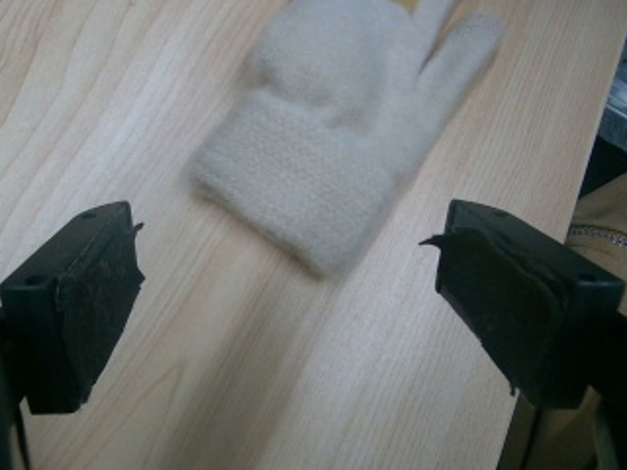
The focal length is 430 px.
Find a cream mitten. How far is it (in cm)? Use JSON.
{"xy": [308, 161], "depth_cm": 16.9}
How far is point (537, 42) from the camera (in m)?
0.225
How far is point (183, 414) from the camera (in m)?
0.153
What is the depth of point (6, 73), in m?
0.187
